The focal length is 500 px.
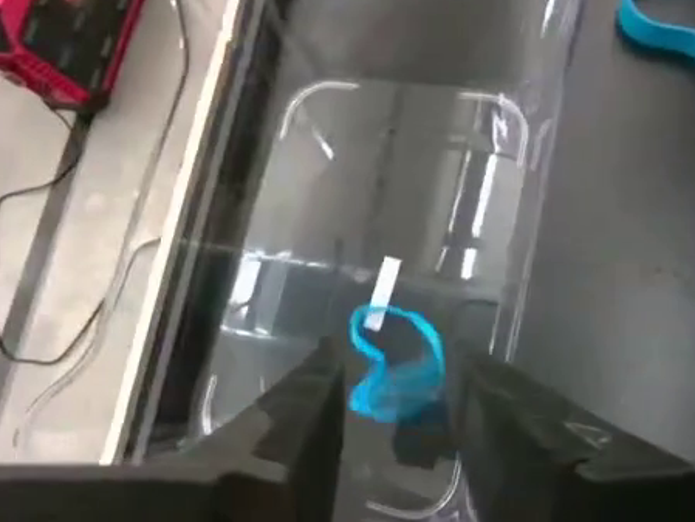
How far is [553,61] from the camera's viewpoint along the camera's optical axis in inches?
10.72

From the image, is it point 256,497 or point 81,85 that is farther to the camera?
point 81,85

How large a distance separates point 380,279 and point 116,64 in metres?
1.54

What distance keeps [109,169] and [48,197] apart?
223 mm

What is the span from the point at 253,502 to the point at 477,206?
0.24 metres

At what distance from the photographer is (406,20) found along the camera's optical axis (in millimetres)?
304

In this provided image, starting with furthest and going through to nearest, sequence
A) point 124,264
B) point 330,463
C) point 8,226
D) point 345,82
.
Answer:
point 8,226, point 124,264, point 345,82, point 330,463

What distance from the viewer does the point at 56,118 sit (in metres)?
1.57

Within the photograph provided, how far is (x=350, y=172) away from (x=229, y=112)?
83 millimetres

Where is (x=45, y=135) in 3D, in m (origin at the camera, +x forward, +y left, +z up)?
(1.567, 0.941, 0.390)

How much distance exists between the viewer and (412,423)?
0.25 metres

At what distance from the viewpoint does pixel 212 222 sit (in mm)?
297

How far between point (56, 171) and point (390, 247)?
1562 millimetres

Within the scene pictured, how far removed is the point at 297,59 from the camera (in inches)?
12.50

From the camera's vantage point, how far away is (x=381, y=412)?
252mm

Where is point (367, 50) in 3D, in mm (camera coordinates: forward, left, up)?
(306, -12, 127)

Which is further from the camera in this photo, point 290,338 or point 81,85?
point 81,85

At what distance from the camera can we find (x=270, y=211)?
0.30 m

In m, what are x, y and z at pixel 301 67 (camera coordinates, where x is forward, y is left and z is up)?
(0.316, 0.029, 0.121)

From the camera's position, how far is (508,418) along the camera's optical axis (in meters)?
0.07

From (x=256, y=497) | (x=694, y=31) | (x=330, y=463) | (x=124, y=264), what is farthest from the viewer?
(x=124, y=264)

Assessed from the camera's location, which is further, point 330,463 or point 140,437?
point 140,437

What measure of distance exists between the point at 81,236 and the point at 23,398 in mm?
472
